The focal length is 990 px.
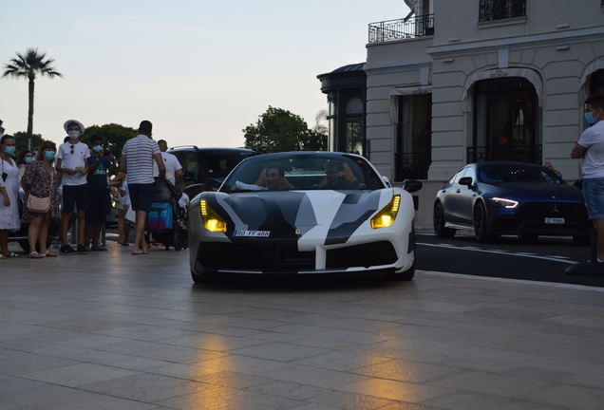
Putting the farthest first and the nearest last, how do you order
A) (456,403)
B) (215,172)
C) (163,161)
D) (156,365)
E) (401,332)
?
(215,172)
(163,161)
(401,332)
(156,365)
(456,403)

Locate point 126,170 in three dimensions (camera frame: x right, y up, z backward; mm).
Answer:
(-2521, 499, -14250)

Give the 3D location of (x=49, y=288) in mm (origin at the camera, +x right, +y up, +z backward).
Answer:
(-2436, -803, -9570)

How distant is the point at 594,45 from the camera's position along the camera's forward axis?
85.9ft

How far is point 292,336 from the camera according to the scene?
21.1ft

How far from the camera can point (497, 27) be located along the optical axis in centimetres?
2848

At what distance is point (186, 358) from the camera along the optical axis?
570 cm

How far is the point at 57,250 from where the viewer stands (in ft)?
54.9

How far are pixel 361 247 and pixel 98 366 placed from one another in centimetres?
374

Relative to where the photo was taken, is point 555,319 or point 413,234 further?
point 413,234

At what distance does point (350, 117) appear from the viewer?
41.2 m

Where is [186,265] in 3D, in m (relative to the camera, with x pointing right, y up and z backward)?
(-1.43, -0.75, -12.30)

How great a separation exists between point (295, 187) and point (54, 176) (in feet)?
17.7

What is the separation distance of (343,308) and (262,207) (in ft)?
5.47

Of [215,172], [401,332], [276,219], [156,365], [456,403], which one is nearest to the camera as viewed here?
[456,403]

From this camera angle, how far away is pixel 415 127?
33.2 metres

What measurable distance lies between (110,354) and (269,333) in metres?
1.15

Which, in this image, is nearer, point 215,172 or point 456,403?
point 456,403

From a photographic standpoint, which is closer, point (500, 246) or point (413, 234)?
point (413, 234)

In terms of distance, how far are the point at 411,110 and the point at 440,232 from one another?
14760 mm

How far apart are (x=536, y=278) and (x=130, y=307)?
4384 mm

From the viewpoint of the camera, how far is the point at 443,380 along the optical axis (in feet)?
16.4

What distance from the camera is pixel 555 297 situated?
8398 mm
